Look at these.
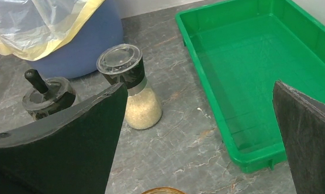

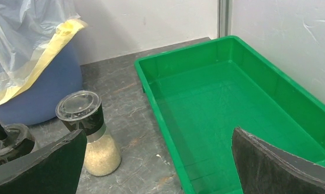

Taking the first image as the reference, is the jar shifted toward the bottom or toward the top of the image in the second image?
toward the bottom

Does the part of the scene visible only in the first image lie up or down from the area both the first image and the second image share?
down

